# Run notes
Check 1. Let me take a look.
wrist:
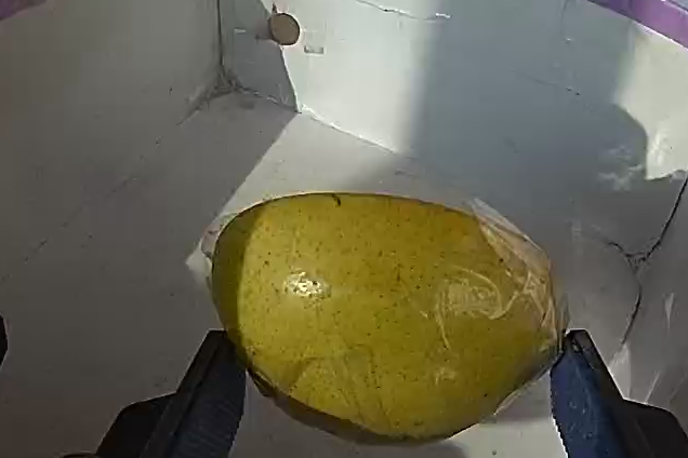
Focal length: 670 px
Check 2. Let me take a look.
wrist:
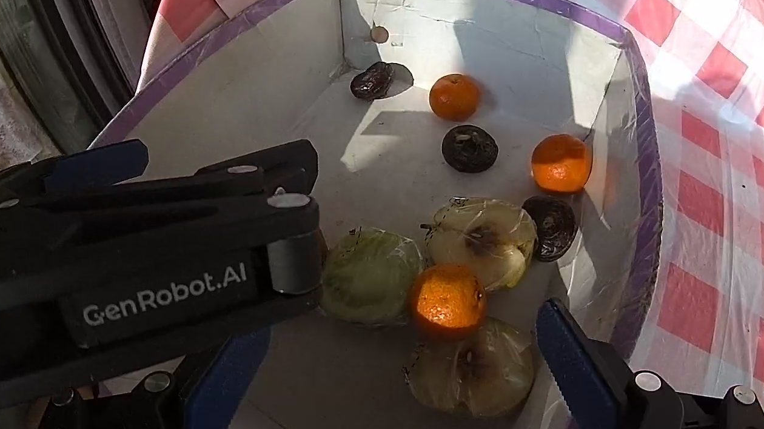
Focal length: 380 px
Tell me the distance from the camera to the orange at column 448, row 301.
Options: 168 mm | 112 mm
168 mm
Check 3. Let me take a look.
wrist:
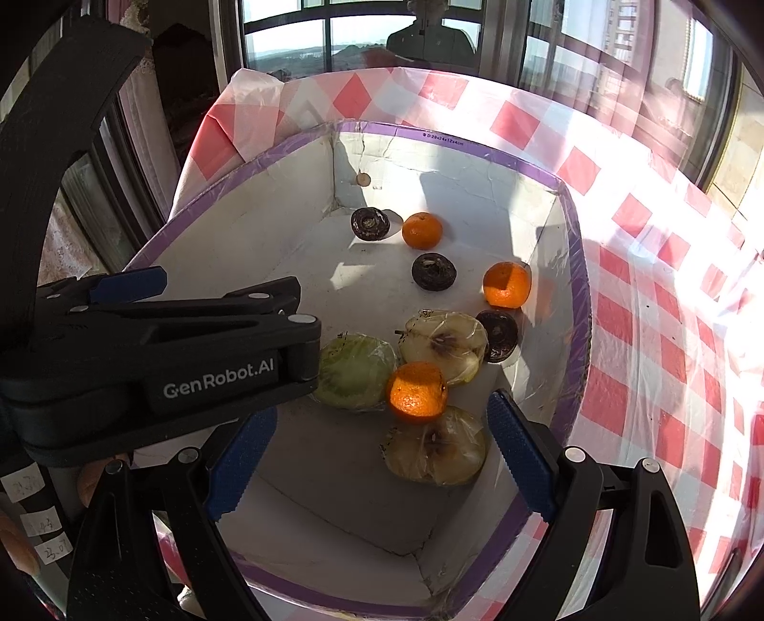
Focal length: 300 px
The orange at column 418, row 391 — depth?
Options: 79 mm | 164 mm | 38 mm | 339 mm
164 mm
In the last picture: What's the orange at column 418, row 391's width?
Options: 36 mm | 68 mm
36 mm
